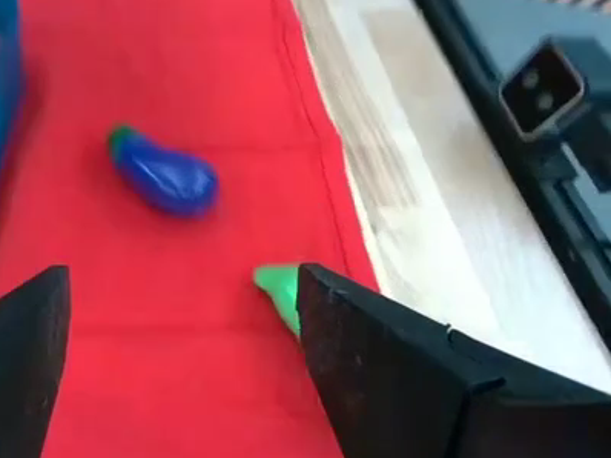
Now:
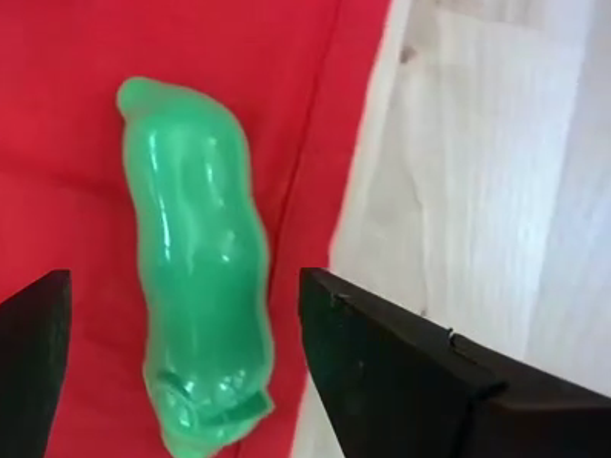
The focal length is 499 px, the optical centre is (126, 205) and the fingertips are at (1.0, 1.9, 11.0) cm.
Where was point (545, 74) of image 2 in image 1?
[438, 224]
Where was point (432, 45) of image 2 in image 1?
[383, 223]
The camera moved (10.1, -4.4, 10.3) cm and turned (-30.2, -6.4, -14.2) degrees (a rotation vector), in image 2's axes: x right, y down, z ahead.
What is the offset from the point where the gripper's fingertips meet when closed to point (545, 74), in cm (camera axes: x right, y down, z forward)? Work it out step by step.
In image 1: (438, 224)
Lens distortion: small, but the shift is too small to rely on once the turn is undone
Estimated depth ≈ 13.0 cm
Right of the camera ≈ 11.1 cm
Down from the camera ≈ -3.5 cm
From the fingertips = (right, down, depth) − fingertips = (11.1, -3.5, 13.0) − (1.0, 1.9, 11.0) = (10.1, -5.4, 2.0) cm
If I closed now, would that point be between the fingertips? no
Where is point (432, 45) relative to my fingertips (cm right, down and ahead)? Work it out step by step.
In image 1: (383, 223)
Lens distortion: small
With the camera's turn undone = (383, 223) rotated by (30.2, 6.4, 14.2) degrees = (510, 20)
Shift in x = 510 − 432 = 78 px
Pixels from centre = 510 − 126 = 384 px
Depth = (focal length × move right − pixels from centre × move ahead) / shift = (499 × 10.1 − 384 × 10.3) / 78 = (5039.9 − 3955.2) / 78 = 1084.7 / 78 = 13.9 cm
Right of the camera ≈ 8.7 cm
Down from the camera ≈ -4.5 cm
From the fingertips = (right, down, depth) − fingertips = (8.7, -4.5, 13.9) − (1.0, 1.9, 11.0) = (7.7, -6.4, 2.9) cm
If I closed now, would that point be between the fingertips? no
